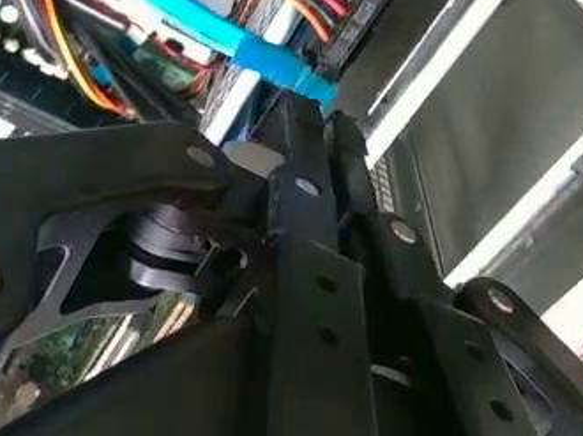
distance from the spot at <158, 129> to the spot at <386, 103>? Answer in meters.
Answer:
Approx. 0.090 meters
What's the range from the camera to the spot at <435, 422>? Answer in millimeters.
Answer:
Approx. 87 millimeters
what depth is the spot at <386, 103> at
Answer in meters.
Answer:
Approx. 0.186 meters
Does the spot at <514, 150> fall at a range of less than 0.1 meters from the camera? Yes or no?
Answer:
No
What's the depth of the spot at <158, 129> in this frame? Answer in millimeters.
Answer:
Approx. 111 millimeters
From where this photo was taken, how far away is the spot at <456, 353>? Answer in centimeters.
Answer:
Approx. 9.3 centimeters
